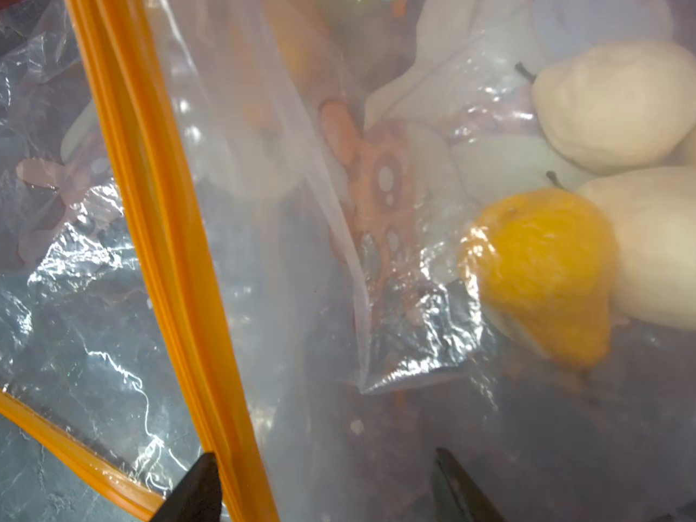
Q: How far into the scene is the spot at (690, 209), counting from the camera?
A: Somewhere near 0.160 m.
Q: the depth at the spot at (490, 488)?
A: Depth: 0.186 m.
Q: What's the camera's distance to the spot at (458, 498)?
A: Roughly 0.077 m from the viewpoint.
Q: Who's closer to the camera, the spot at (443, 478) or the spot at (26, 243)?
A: The spot at (443, 478), I think.
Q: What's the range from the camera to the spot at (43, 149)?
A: I'd say 0.260 m.
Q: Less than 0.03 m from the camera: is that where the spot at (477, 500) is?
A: nope
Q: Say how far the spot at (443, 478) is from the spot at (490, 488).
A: Around 0.130 m, point to point.
